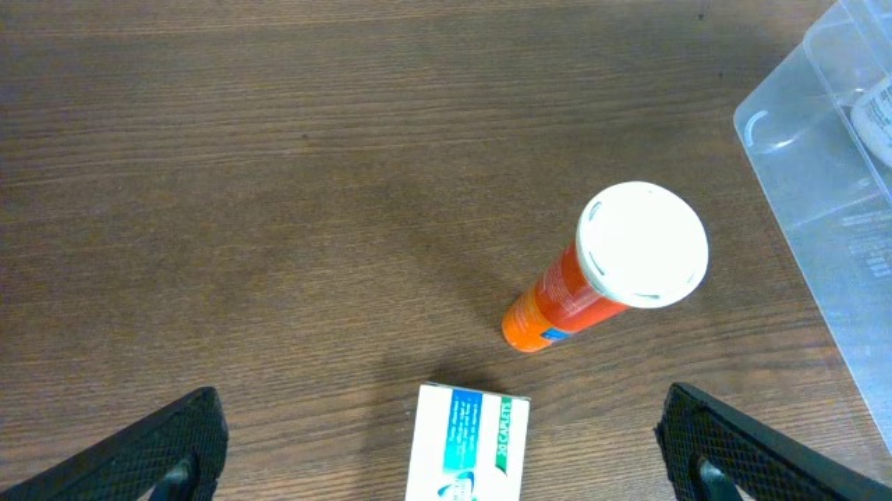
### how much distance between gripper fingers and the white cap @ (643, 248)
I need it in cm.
approximately 6.6 cm

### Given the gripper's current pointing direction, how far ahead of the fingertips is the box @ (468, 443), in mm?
approximately 71 mm

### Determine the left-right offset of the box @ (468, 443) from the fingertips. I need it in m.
right by 0.010 m

